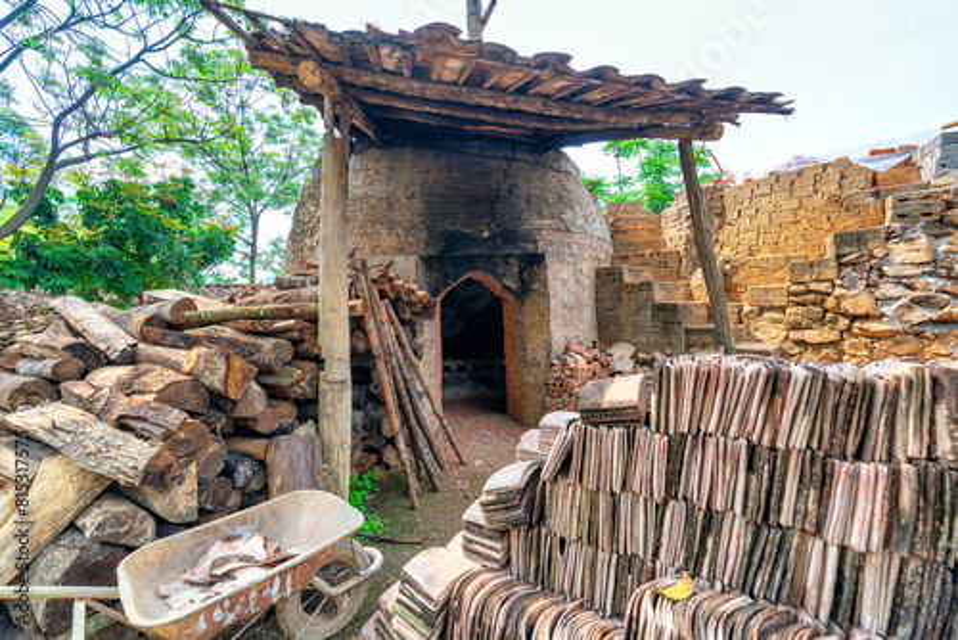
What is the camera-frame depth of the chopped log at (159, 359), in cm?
285.4
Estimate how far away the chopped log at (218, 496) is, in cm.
256.9
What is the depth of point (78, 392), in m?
2.473
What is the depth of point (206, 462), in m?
2.523
